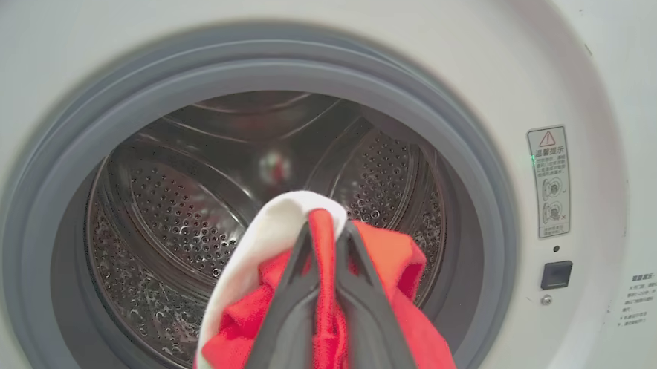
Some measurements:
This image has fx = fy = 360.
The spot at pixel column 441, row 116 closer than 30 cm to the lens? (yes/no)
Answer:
yes
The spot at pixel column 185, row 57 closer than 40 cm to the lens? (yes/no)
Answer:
yes
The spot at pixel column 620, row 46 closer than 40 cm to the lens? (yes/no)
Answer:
yes
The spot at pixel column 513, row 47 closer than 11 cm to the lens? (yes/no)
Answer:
no
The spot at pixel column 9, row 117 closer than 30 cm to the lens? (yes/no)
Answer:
yes
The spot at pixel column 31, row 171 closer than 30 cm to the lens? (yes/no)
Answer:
yes
